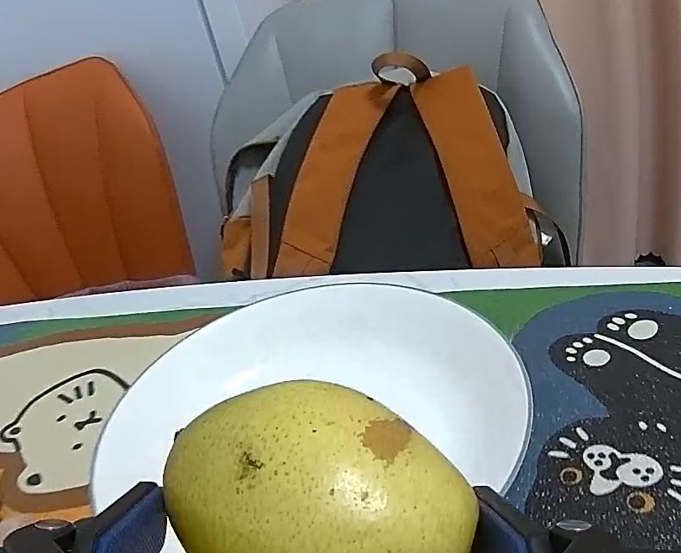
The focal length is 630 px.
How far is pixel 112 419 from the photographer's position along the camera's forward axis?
0.31 meters

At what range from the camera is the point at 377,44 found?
2.585ft

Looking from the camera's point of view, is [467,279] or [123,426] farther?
[467,279]

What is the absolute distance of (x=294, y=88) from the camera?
806 mm

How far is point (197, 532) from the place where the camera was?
11.5 cm

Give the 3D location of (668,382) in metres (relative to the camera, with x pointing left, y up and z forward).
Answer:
(-0.177, -0.053, 0.300)

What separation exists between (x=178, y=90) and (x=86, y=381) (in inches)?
29.47

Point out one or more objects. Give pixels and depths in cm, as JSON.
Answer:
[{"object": "pear", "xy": [320, 517], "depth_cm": 10.5}, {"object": "plate", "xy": [467, 335], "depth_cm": 31.3}, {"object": "backpack", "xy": [400, 184], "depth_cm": 65.8}]

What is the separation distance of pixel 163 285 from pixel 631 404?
87.2 centimetres

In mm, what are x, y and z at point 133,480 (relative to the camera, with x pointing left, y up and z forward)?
(100, -98, 280)

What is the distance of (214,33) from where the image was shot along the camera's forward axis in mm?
987

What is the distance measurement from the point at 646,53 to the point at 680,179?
1.061ft

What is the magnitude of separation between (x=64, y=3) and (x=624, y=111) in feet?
4.00

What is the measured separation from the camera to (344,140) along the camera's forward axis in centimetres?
70.0

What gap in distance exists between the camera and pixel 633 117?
134.6 centimetres

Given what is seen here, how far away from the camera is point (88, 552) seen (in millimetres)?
95

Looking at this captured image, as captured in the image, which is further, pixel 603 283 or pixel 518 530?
pixel 603 283

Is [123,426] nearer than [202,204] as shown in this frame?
Yes
